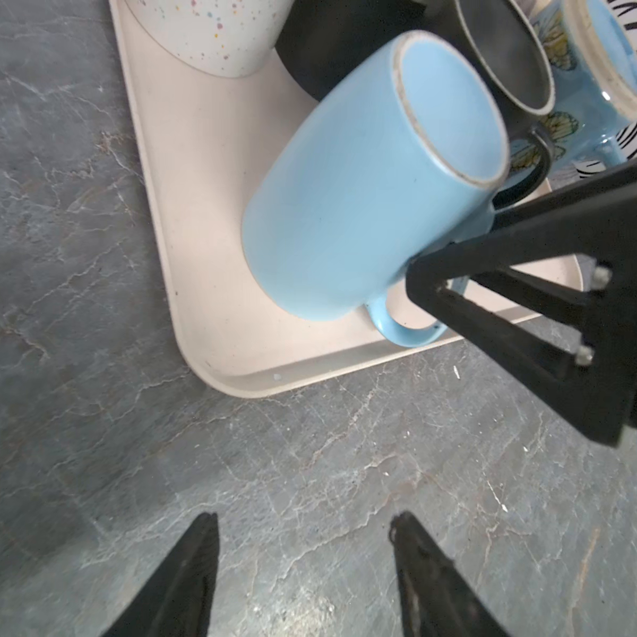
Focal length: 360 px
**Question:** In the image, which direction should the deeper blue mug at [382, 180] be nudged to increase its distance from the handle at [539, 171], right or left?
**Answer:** Left

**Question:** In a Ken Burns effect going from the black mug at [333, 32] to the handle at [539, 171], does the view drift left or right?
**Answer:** Right

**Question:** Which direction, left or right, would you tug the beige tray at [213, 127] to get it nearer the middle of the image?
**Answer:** Right

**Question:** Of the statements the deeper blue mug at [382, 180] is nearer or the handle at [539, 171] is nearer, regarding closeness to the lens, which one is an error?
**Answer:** The handle is nearer

